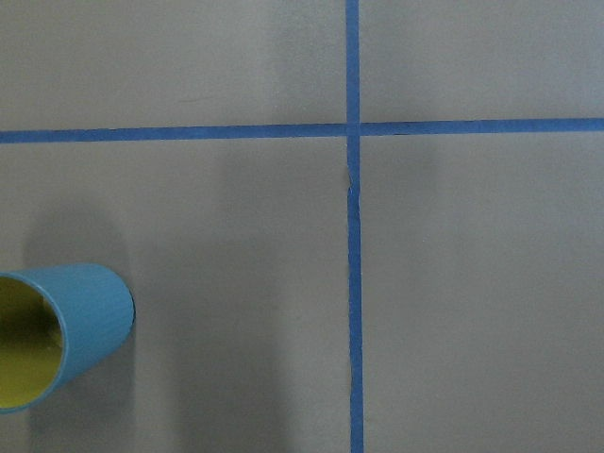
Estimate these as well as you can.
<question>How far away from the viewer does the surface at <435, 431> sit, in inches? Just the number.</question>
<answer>13.1</answer>
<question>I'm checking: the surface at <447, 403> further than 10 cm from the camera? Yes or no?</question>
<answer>Yes.</answer>
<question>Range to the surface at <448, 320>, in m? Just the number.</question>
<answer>0.334</answer>
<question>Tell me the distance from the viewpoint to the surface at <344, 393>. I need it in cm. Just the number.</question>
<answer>33.7</answer>
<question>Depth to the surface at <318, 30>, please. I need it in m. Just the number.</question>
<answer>0.341</answer>
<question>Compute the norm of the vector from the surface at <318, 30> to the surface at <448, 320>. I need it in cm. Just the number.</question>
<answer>24.6</answer>
